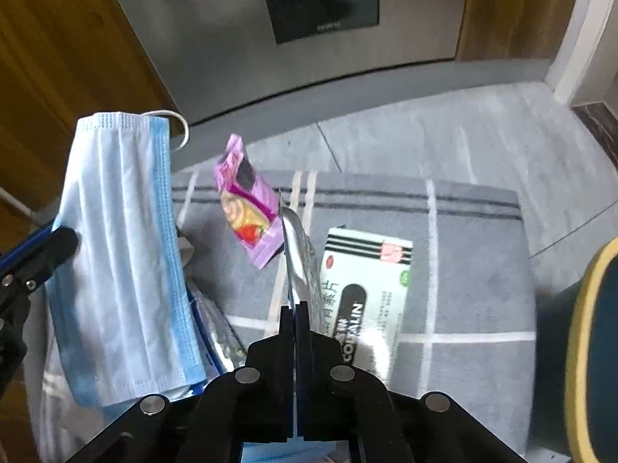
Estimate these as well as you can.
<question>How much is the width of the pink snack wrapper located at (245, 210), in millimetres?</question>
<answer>Just about 46 mm.</answer>
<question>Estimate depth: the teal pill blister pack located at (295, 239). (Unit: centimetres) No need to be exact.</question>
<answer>Looks like 14 cm.</answer>
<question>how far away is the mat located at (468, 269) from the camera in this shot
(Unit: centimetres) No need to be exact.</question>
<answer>The depth is 23 cm.</answer>
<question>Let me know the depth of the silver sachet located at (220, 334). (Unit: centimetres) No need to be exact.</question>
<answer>It's 22 cm away.</answer>
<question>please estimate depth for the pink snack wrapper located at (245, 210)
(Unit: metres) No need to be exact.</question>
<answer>It's roughly 0.25 m from the lens.</answer>
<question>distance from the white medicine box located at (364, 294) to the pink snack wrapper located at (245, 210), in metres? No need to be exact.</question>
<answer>Somewhere around 0.12 m.</answer>
